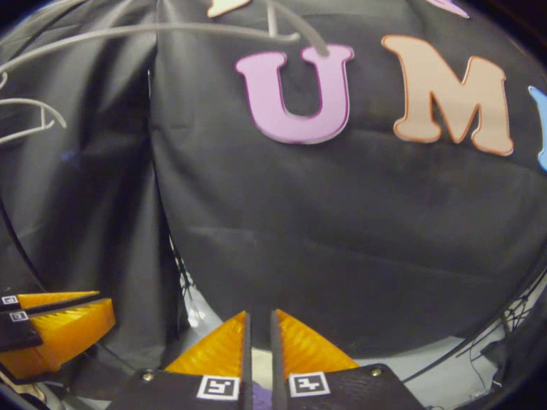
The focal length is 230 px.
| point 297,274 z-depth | 66 centimeters |
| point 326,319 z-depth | 68 centimeters |
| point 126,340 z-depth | 67 centimeters |
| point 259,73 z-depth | 50 centimeters |
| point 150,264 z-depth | 68 centimeters |
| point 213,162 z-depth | 64 centimeters |
